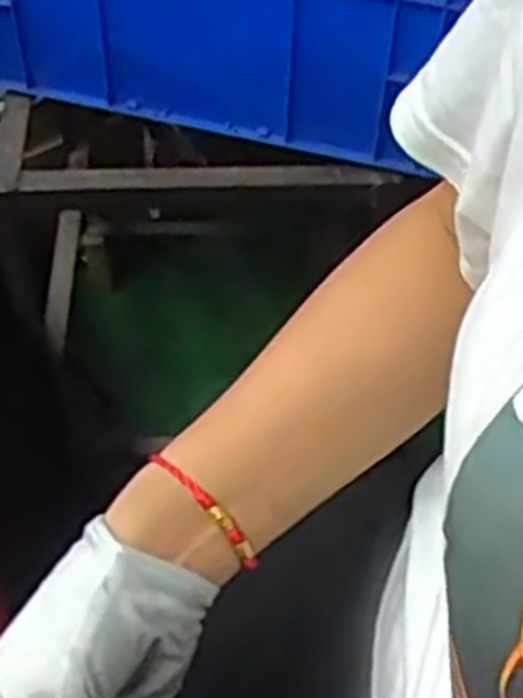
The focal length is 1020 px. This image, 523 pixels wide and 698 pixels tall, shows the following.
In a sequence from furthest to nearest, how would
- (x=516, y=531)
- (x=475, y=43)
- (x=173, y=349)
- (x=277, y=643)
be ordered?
1. (x=173, y=349)
2. (x=277, y=643)
3. (x=475, y=43)
4. (x=516, y=531)

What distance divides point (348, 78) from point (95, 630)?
0.588 m

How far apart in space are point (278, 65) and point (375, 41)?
3.57 inches

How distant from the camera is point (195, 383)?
4.488 ft

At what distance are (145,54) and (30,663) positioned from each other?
2.055 feet

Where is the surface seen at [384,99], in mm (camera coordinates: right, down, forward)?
(102, -209, 851)

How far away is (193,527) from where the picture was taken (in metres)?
0.411

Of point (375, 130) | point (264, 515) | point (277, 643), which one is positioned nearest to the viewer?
point (264, 515)

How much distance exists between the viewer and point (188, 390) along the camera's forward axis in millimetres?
1360

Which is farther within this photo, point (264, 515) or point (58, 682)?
point (264, 515)

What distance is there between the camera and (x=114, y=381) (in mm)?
1318

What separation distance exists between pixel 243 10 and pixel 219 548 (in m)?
0.540

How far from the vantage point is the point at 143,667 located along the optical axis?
15.67 inches

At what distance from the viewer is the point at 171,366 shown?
1356 mm

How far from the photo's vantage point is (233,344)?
1.401 m

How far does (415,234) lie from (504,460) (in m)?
0.205

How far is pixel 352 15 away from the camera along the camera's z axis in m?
0.800

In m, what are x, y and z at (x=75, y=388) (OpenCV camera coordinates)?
(-0.234, 0.049, 1.287)

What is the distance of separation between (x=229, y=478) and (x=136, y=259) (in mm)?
1066

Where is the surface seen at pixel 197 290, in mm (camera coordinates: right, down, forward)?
(-88, -80, 1406)

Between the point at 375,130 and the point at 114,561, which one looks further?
the point at 375,130

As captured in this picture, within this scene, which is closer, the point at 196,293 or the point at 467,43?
the point at 467,43

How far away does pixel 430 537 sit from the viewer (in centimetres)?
45.2
